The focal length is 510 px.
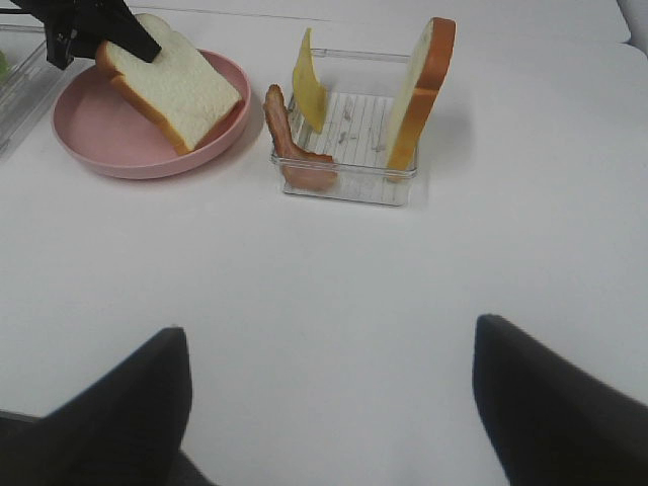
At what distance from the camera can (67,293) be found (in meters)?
0.42

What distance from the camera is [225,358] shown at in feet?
1.25

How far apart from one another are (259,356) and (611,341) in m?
0.27

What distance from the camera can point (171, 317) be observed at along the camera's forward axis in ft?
1.32

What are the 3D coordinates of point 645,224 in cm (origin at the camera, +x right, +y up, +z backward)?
(29.0, 0.1, -46.1)

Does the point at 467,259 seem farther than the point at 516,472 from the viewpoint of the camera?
Yes

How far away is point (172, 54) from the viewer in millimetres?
515

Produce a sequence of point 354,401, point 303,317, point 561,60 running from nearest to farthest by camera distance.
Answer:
point 354,401, point 303,317, point 561,60

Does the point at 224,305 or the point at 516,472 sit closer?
the point at 516,472

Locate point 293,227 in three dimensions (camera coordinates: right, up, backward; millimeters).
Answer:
(-28, -2, -462)

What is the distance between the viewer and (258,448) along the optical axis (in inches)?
13.34

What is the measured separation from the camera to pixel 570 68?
620mm

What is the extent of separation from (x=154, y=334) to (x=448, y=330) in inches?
8.95

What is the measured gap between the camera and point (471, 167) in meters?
0.51

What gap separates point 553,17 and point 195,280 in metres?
0.60

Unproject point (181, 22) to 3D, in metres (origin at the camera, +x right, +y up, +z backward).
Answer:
(-0.194, 0.276, -0.698)

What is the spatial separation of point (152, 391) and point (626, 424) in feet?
0.26

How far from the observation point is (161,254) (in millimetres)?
444

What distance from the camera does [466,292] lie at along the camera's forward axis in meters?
0.41

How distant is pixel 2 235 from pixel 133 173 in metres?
0.12

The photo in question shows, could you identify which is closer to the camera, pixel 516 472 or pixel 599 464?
pixel 599 464

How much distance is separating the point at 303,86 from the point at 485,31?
0.30 metres

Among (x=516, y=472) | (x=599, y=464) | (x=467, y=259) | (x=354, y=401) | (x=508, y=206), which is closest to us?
(x=599, y=464)
